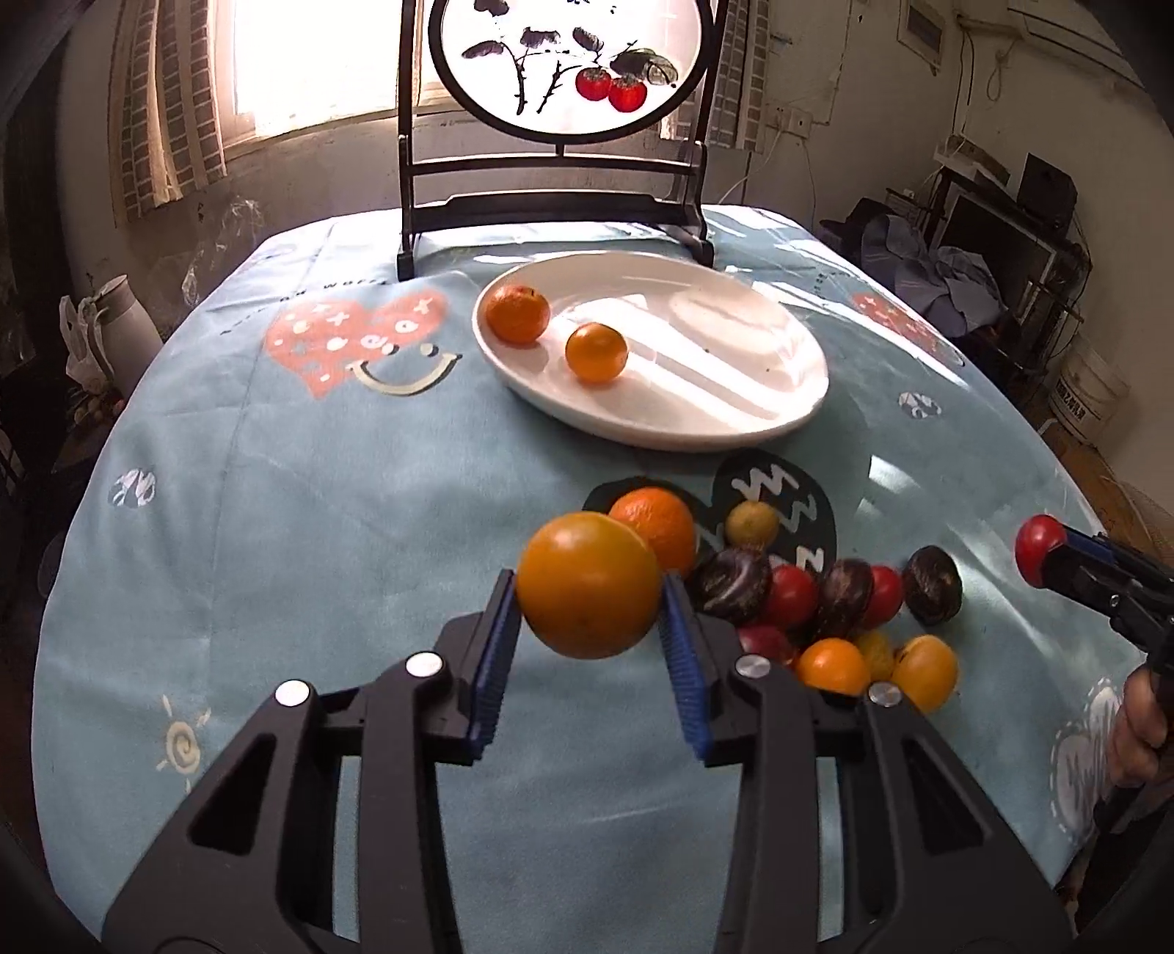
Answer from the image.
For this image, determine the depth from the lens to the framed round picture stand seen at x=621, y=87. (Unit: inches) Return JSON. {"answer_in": 14.2}
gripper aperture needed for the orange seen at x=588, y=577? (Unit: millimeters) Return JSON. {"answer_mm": 38}
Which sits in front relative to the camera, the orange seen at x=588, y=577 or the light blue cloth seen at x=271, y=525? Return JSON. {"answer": "orange"}
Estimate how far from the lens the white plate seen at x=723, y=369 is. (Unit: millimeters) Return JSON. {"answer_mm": 314}
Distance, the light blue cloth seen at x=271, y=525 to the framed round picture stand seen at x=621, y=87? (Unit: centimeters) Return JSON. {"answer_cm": 51.4}
